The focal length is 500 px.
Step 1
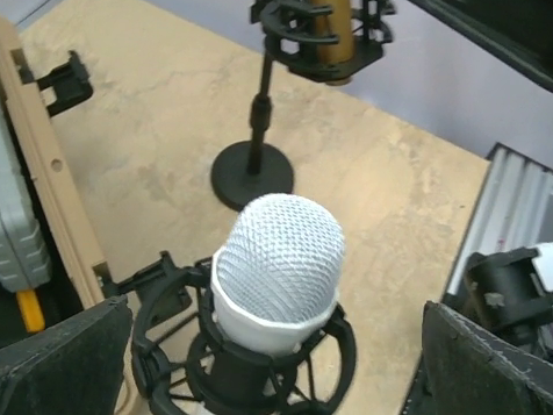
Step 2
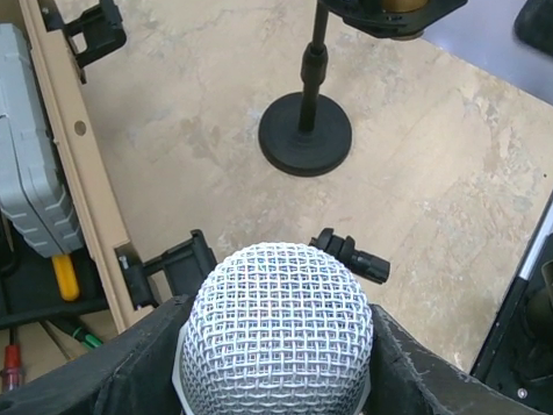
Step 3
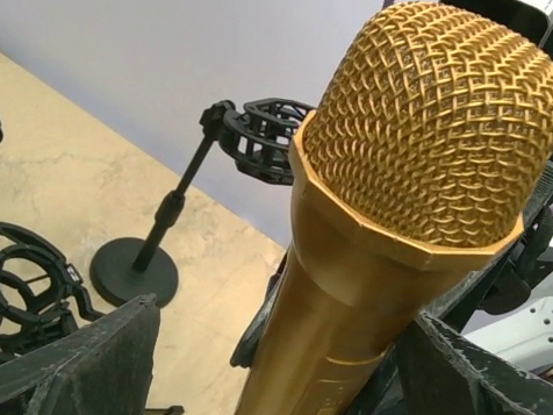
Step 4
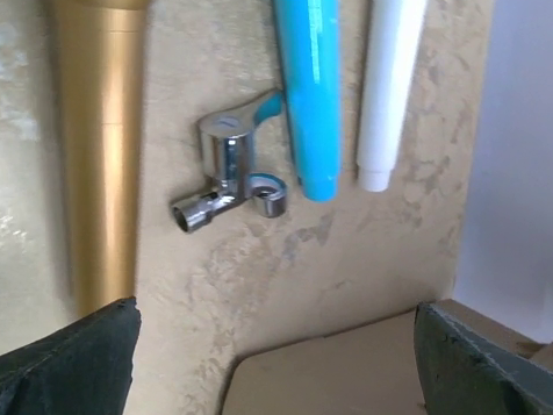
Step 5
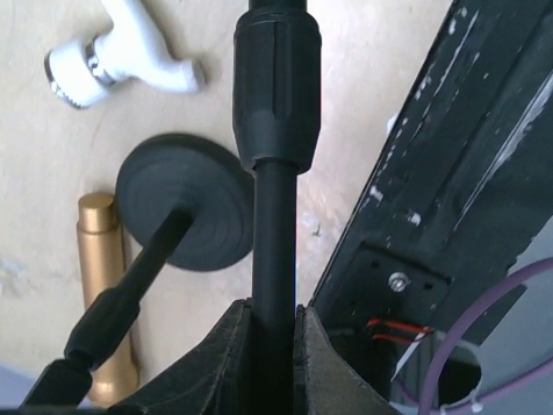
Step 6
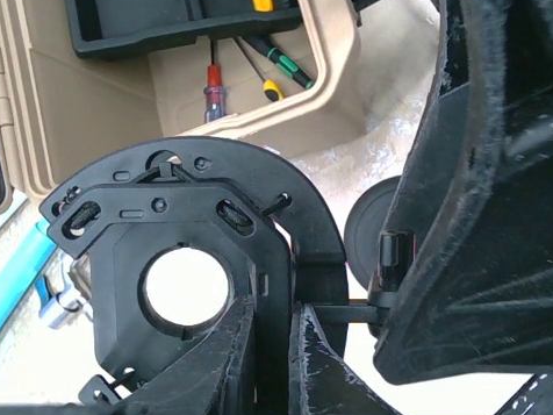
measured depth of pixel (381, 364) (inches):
6
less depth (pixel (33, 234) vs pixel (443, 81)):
pixel (443, 81)
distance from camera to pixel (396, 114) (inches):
17
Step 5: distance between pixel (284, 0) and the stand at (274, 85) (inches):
1
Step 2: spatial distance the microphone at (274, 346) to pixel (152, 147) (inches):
20
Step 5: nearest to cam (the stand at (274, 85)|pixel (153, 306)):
stand at (274, 85)
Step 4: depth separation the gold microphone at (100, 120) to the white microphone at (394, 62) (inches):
5
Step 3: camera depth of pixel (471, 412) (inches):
3
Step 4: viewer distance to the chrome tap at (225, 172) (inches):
11
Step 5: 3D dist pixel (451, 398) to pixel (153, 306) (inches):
10
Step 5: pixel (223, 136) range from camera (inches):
13
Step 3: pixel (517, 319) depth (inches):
19
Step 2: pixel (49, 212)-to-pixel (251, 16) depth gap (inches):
10
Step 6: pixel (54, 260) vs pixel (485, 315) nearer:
pixel (485, 315)
